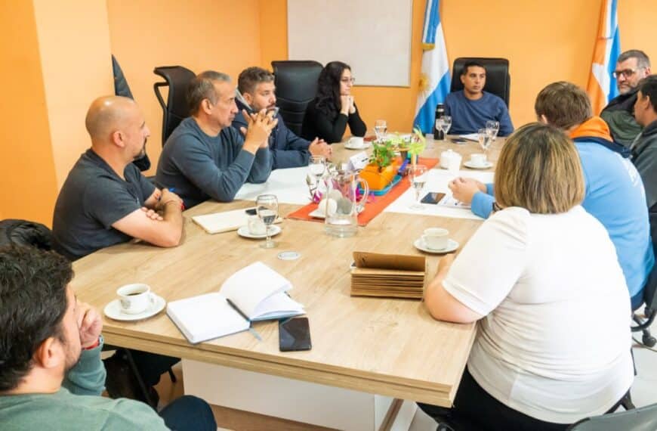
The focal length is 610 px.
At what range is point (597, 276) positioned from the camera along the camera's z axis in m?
1.46

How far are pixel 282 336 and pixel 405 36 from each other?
4638 millimetres

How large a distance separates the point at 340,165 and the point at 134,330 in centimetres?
136

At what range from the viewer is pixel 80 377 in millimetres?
1231

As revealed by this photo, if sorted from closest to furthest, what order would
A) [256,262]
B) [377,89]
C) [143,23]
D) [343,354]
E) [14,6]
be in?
[343,354] < [256,262] < [14,6] < [143,23] < [377,89]

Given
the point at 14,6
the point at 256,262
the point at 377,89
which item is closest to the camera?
the point at 256,262

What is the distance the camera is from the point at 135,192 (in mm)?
2250

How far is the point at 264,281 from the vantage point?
1.56m

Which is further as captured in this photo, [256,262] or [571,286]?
[256,262]

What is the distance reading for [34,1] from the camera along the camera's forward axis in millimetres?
3191

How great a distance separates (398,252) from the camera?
1951 millimetres

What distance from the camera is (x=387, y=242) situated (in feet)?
6.75

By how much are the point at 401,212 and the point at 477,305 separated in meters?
0.99

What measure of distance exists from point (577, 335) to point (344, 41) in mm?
4725

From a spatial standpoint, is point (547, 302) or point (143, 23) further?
point (143, 23)

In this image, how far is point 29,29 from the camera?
3238 millimetres

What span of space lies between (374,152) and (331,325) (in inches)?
57.4

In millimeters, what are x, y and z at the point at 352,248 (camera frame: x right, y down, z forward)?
(78, 108, 2004)

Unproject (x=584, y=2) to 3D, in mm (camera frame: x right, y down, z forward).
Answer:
(2087, -1736, 4992)

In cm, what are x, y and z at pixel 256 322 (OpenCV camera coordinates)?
(-18, 26, 151)

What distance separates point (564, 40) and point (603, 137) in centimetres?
323

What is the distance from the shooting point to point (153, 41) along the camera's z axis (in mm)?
4695

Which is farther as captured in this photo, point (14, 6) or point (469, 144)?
point (469, 144)
